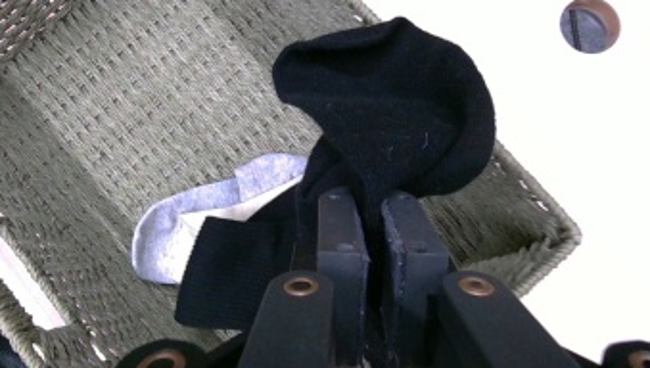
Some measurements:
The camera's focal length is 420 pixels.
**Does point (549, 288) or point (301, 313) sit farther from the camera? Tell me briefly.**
Comparing how far point (549, 288) and point (301, 313) are from the camera, the farther is point (549, 288).

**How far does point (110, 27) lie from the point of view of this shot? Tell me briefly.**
From the lens, point (110, 27) is about 35.4 cm away.

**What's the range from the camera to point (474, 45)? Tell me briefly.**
From the viewpoint of this photo, point (474, 45) is 34.8 cm away.

